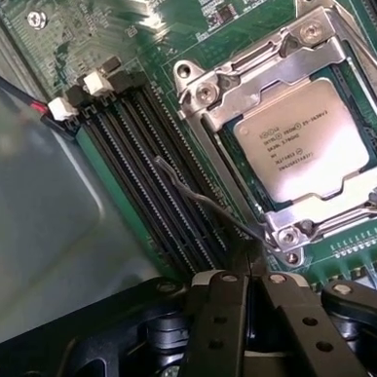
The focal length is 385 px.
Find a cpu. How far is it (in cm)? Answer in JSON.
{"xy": [309, 141], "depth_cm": 15.0}
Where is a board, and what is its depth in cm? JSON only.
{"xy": [97, 28], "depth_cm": 16.5}
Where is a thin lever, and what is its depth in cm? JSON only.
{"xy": [211, 204], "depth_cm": 17.3}
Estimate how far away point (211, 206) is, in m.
0.174
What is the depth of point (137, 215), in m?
0.184
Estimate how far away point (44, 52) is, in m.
0.173
